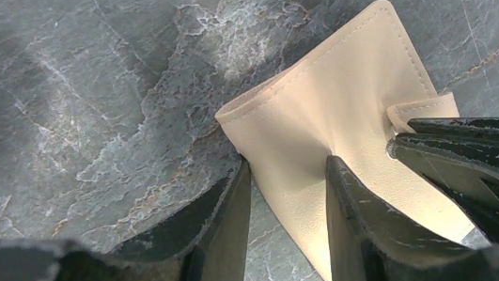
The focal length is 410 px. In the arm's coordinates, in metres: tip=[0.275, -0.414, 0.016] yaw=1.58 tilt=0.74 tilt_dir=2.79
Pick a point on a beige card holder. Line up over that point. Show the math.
Beige card holder: pixel (331, 107)
Spot straight below the gripper: (286, 166)
Gap right in the picture ≈ 0.015 m
Gap up in the picture ≈ 0.022 m
Picture right, in the arm's axes = (cos(yaw), sin(yaw)) = (cos(1.58), sin(1.58)) = (-0.009, 1.000)
Picture up, in the arm's axes = (-sin(yaw), cos(yaw)) = (-1.000, -0.009)
Move = gap right · picture right + gap up · picture up = 0.015 · (-0.009, 1.000) + 0.022 · (-1.000, -0.009) = (-0.022, 0.015) m
Goal = tip + move = (0.275, -0.414) + (-0.022, 0.015) = (0.253, -0.399) m
Length of the move = √((-0.022)² + 0.015²) = 0.027 m
Lined up before moving (within 0.02 m)? 0.027 ≥ 0.02, so no
